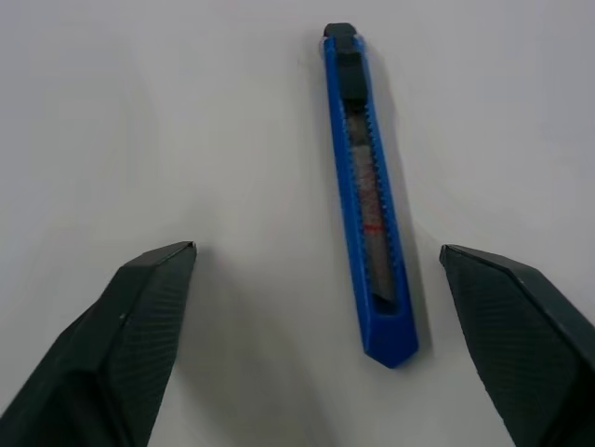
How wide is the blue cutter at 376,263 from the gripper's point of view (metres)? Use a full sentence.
The estimated width of the blue cutter at 376,263 is 0.015 m.
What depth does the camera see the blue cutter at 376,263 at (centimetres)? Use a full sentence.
The estimated depth of the blue cutter at 376,263 from the camera is 10.1 cm.
